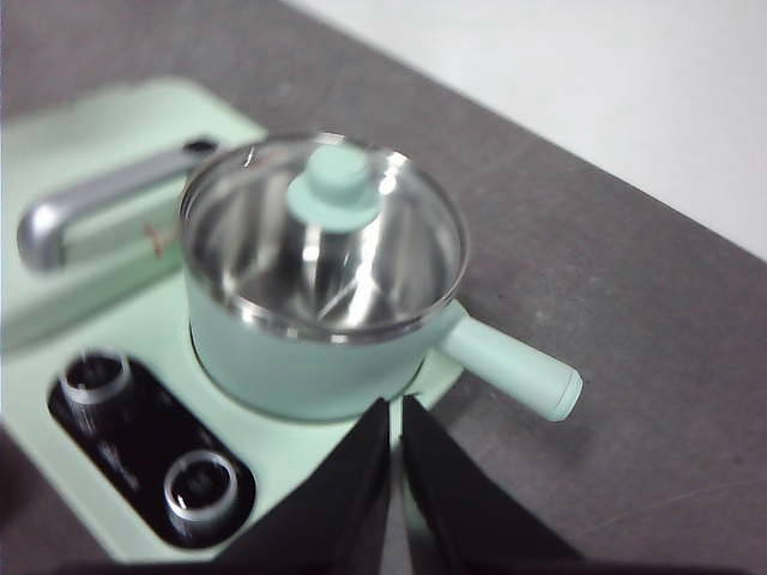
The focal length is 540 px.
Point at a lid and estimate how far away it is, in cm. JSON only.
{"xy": [291, 264], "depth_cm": 34.5}
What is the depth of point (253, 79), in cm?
65.2
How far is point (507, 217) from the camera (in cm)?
57.3
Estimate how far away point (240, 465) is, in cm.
28.2
